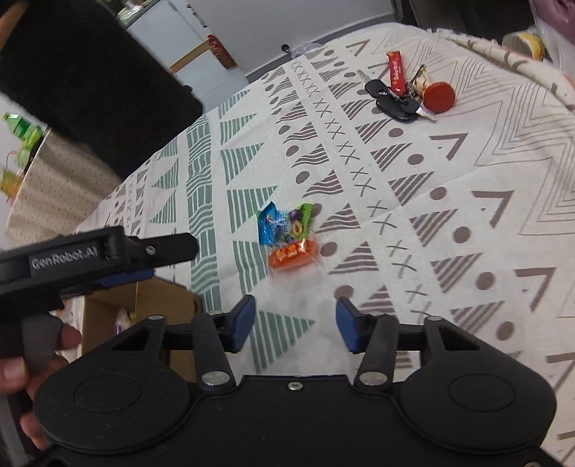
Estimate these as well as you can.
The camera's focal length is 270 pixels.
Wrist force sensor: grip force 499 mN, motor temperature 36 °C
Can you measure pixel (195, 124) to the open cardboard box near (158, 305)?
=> About 0.392 metres.
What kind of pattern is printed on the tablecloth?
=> It has striped, tree-like triangles along with dots and lines.
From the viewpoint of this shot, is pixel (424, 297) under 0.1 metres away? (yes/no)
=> No.
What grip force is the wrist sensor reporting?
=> 499 mN
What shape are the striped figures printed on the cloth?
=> They are mostly triangles.
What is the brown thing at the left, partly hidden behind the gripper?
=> An open cardboard box
